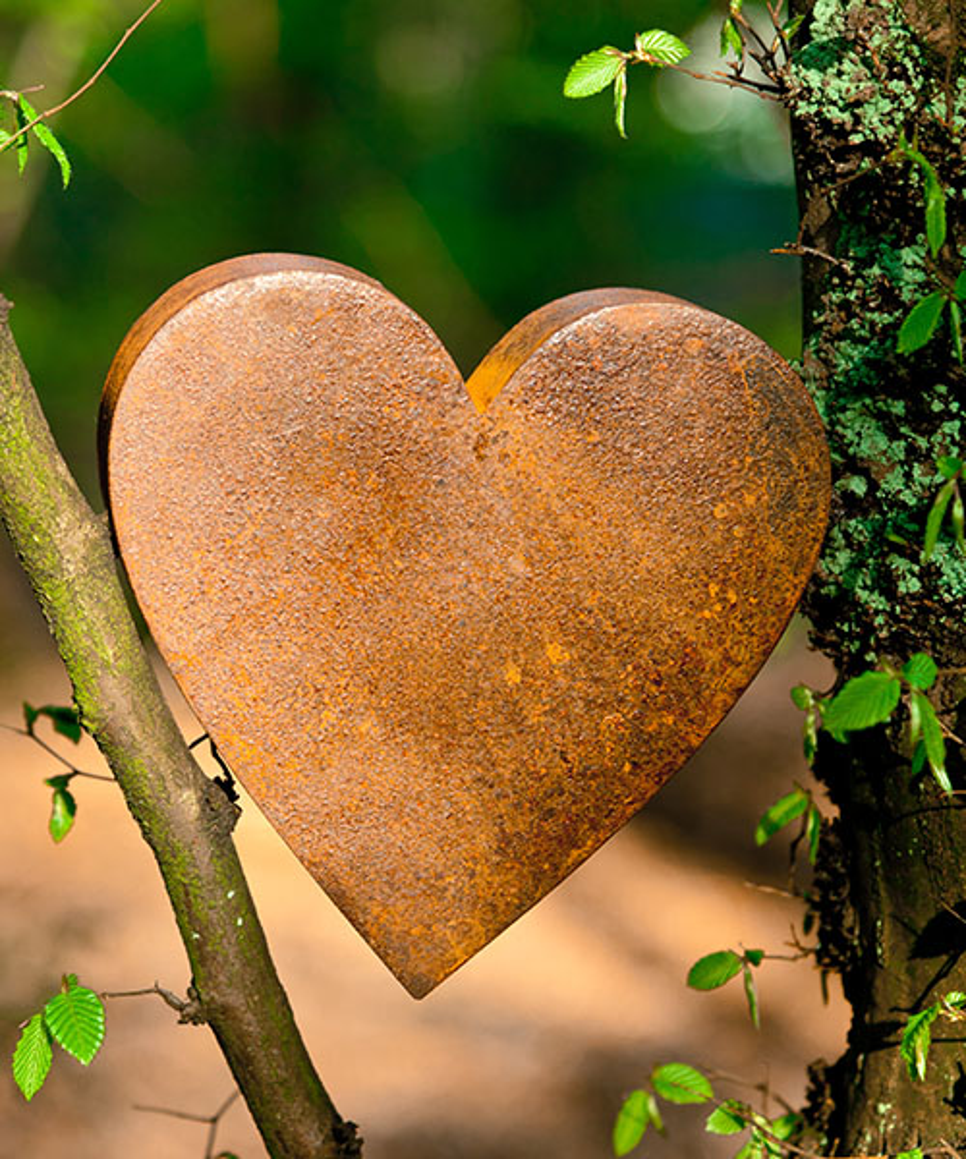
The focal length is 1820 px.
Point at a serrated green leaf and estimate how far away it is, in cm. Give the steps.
Location: (934, 740)
Edge pixels: (920, 692), (945, 791)
Span in the image = sqrt((945 - 920)^2 + (791 - 692)^2) = 102 px
Actual span: about 3.2 cm
Depth = focal length * actual span / span in the image = 1820 * 3.2 / 102 = 57.1 cm
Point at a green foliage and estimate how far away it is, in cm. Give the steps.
Location: (62, 1030)
Edge pixels: (18, 1086), (93, 991)
Span in the image = sqrt((93 - 18)^2 + (1086 - 991)^2) = 121 px
Actual span: about 4.1 cm
Depth = focal length * actual span / span in the image = 1820 * 4.1 / 121 = 61.7 cm
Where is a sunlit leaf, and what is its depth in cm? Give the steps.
Location: (76, 1020)
Edge pixels: (66, 976), (85, 1065)
Span in the image = sqrt((85 - 66)^2 + (1065 - 976)^2) = 91 px
Actual span: about 3.1 cm
Depth = focal length * actual span / span in the image = 1820 * 3.1 / 91 = 62.0 cm
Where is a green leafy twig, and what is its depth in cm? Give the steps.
Location: (880, 709)
Edge pixels: (793, 692), (957, 738)
Span in the image = sqrt((957 - 793)^2 + (738 - 692)^2) = 170 px
Actual span: about 5.3 cm
Depth = focal length * actual span / span in the image = 1820 * 5.3 / 170 = 56.7 cm
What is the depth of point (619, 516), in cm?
61.9
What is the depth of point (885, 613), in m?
0.661
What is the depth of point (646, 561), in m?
0.624
